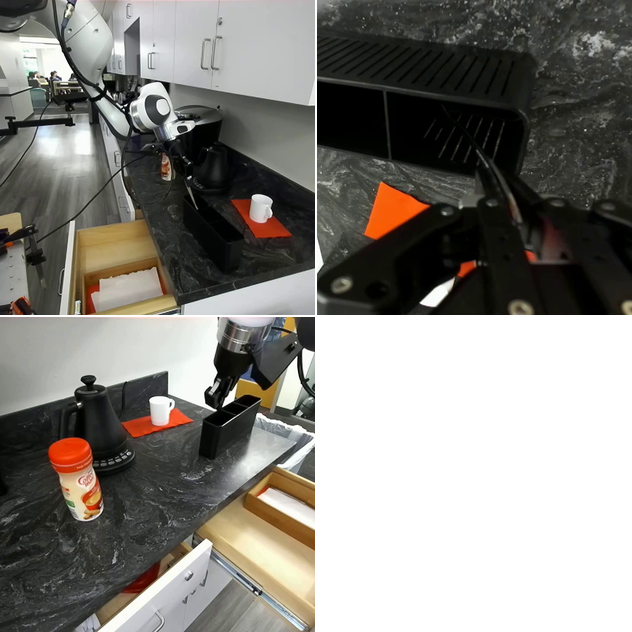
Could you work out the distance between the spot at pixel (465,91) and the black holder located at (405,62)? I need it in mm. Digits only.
68

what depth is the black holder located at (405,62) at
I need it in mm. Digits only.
247

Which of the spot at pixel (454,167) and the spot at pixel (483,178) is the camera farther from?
spot at pixel (454,167)

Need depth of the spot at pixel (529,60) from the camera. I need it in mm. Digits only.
275

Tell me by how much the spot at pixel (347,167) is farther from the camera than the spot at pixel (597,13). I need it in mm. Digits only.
170

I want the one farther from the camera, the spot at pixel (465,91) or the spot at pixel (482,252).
spot at pixel (465,91)

